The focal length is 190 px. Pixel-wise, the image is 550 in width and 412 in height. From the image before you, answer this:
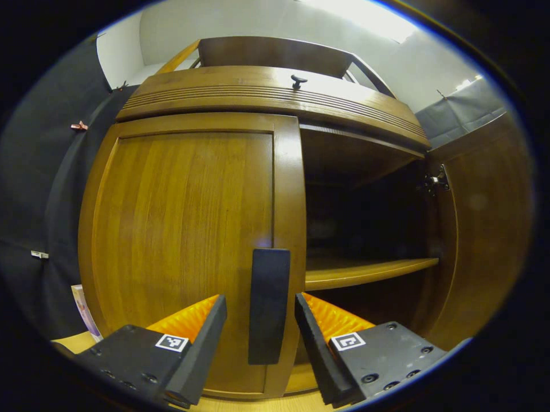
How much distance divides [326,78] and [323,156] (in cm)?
17.6

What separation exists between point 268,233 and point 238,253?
1.44 inches

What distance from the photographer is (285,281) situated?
0.13 m

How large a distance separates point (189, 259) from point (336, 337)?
148 mm

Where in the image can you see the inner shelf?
[369,271]

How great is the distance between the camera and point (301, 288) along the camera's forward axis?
0.17 m

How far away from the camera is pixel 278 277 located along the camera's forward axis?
5.16 inches

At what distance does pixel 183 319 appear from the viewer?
0.274 ft

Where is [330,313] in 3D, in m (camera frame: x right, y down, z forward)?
(0.038, 0.078, 0.096)

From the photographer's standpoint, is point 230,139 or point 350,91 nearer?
point 230,139

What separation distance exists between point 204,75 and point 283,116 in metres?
0.17

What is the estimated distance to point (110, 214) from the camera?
14.6cm

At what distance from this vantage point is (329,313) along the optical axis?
96 millimetres

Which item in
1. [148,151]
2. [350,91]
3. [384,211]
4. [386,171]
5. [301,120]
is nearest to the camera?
[148,151]

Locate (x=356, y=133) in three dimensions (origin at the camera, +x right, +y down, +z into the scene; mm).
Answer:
(123, -121, 236)

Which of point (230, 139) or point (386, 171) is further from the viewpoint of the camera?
point (386, 171)

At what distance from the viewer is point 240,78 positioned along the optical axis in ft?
0.71

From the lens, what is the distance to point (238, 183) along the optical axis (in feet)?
0.59
